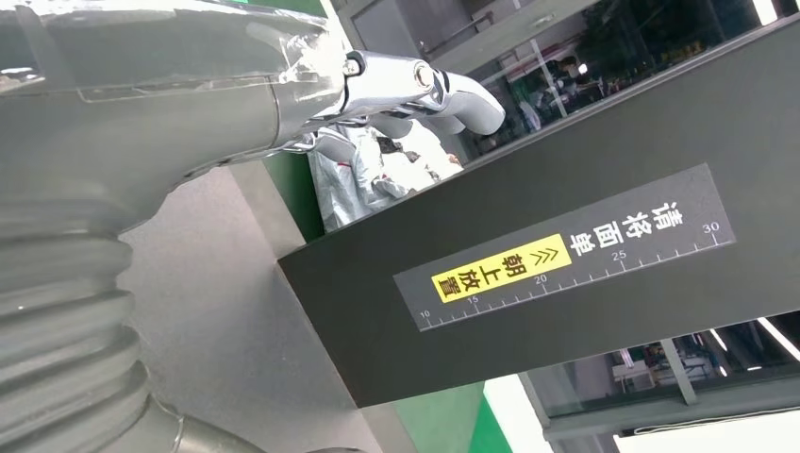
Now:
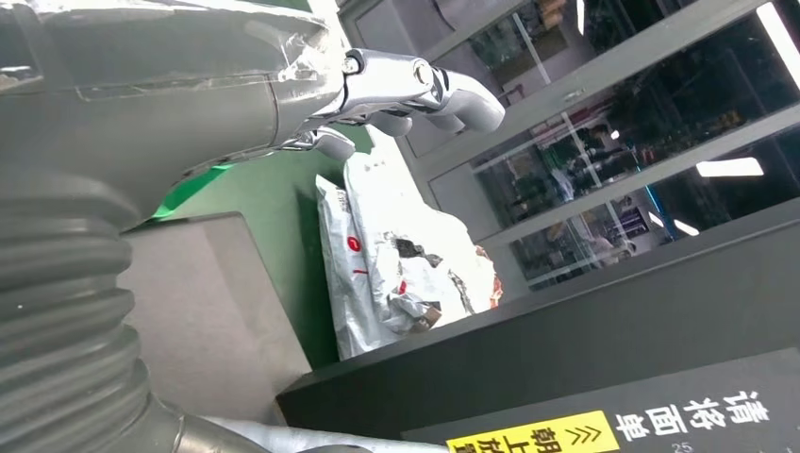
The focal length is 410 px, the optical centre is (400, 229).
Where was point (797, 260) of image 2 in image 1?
[713, 90]
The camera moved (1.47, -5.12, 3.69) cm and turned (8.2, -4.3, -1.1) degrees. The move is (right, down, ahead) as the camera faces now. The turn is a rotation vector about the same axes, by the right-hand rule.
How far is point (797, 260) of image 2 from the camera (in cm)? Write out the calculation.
Match in image 1: (713, 90)
Lens distortion: small
Corrected for the turn = (713, 90) rotated by (-8.2, 4.3, 1.1) degrees = (754, 153)
Parallax in y = 153 - 260 = -107 px
Pixels from centre = 153 - 229 = -76 px
Depth = (focal length · move down - pixels from centre · move ahead) / parallax = (410 · (-5.12) - (-76) · 3.69) / (-107) = (-2099.2 - (-280.44)) / (-107) = -1818.76 / (-107) = 17.0 cm
